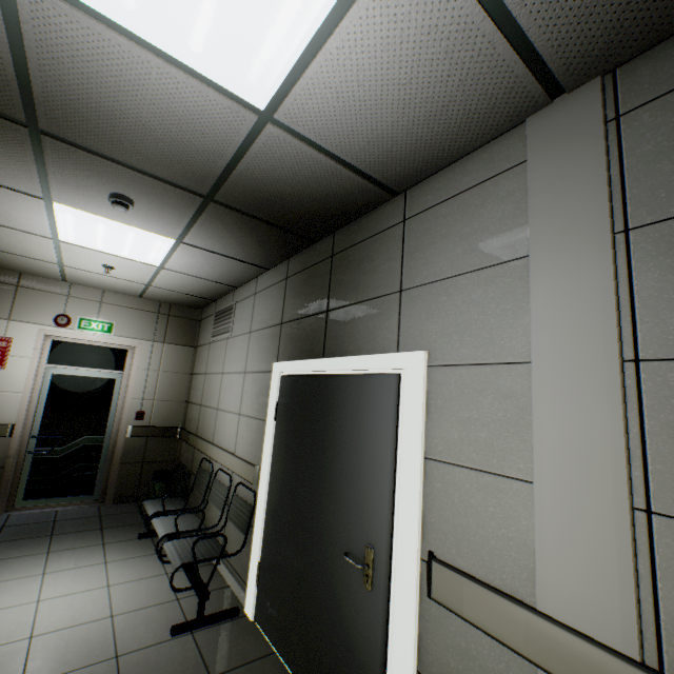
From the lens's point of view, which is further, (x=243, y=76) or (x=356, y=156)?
(x=356, y=156)

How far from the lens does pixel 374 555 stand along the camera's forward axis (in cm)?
190

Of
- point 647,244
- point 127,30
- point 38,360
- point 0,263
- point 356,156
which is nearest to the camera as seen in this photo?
point 647,244

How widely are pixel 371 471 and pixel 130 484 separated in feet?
16.8

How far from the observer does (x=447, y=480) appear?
5.46ft

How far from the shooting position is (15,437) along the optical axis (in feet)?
15.3

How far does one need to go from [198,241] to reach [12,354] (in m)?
3.69

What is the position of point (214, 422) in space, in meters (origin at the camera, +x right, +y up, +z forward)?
(-1.67, -1.17, 4.58)

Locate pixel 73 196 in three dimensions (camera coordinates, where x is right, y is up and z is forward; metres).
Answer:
(-2.09, 1.11, 2.67)

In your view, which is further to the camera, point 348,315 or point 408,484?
point 348,315

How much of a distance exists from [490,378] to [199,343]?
536 cm

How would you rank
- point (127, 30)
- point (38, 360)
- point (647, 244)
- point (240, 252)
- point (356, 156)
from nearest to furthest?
1. point (647, 244)
2. point (127, 30)
3. point (356, 156)
4. point (240, 252)
5. point (38, 360)

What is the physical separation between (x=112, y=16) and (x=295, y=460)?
8.89 ft

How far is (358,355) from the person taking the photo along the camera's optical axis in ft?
7.79

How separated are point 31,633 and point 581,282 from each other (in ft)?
13.8

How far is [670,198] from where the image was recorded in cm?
117

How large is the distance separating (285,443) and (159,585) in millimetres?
1965

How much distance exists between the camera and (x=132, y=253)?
3.75 metres

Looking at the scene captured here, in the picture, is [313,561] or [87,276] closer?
[313,561]

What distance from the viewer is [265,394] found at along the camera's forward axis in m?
3.46

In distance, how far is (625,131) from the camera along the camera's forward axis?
1312 millimetres

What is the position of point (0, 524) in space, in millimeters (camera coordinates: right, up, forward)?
(-4200, -2347, 4207)

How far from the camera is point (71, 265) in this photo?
4.36 metres
